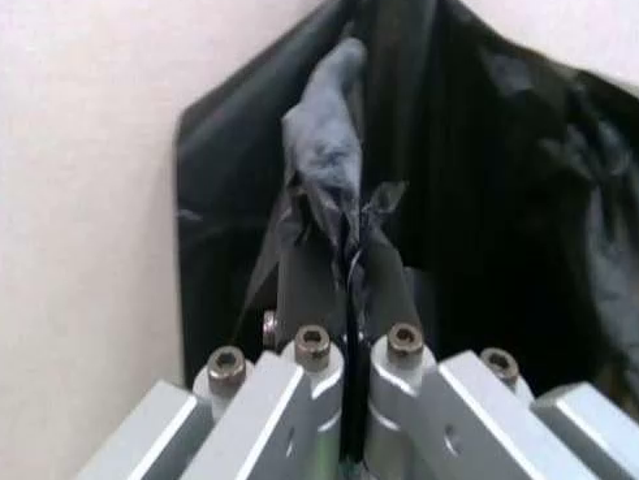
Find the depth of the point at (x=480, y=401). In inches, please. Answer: 2.9 in
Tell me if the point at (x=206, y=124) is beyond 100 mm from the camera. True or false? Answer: True
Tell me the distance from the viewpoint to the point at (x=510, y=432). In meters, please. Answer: 0.068 m
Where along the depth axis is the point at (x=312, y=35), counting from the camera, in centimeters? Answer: 22.6 cm
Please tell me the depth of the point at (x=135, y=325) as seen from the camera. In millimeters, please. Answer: 275 mm
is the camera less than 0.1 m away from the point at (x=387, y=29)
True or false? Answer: False
